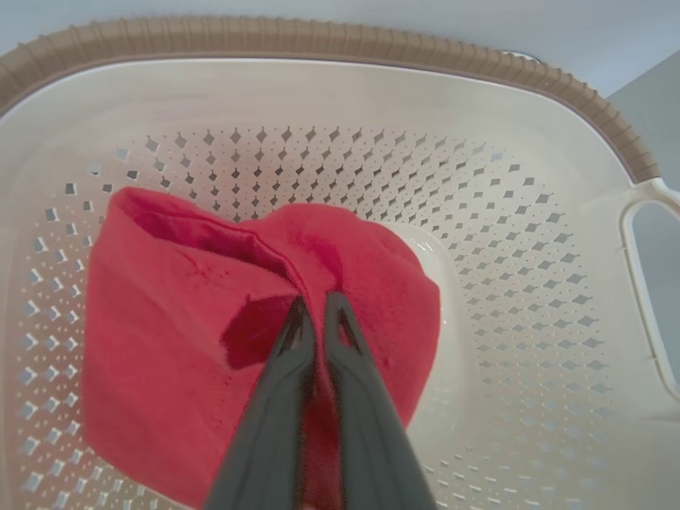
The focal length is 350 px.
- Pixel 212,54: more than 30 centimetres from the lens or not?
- No.
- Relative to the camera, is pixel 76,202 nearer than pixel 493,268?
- Yes.
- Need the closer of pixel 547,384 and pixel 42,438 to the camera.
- Pixel 42,438.
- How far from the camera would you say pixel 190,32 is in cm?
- 12.6 centimetres.
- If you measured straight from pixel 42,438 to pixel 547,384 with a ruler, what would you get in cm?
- 26.7 centimetres.
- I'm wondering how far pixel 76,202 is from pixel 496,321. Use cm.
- 25.7 centimetres.
